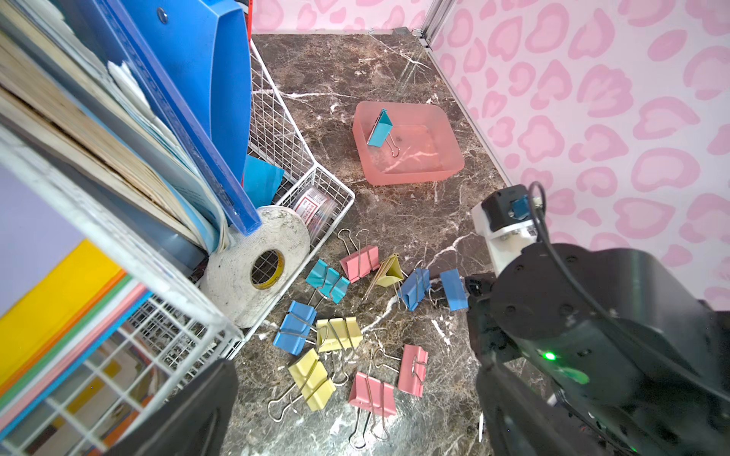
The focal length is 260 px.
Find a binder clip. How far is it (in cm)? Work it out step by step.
Position in the image: (338, 334)
Edges: (316, 336), (360, 332)
Size in pixels = sqrt((360 - 316)**2 + (336 - 332)**2) = 44 px
Real size ~ 5.5 cm
Depth = focal length * real size / size in pixels = 260 * 5.5 / 44 = 32.5 cm
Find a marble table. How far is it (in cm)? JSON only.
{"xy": [395, 213], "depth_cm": 41.0}
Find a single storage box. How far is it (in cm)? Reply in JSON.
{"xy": [410, 174], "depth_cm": 42.5}
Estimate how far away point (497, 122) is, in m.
0.605
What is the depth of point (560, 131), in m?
0.507
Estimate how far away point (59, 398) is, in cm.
8.8
